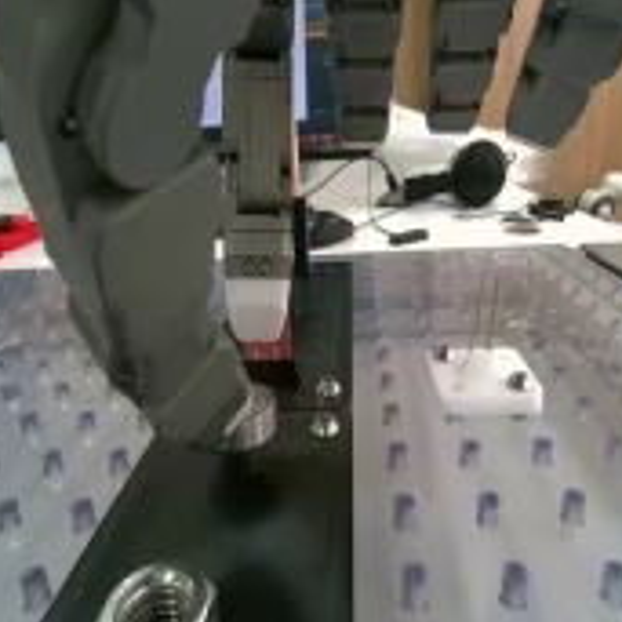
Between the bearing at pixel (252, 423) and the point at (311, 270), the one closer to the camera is the bearing at pixel (252, 423).
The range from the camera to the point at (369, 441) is 18 centimeters.
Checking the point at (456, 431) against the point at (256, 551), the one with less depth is the point at (256, 551).
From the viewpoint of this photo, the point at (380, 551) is 13 centimeters away.
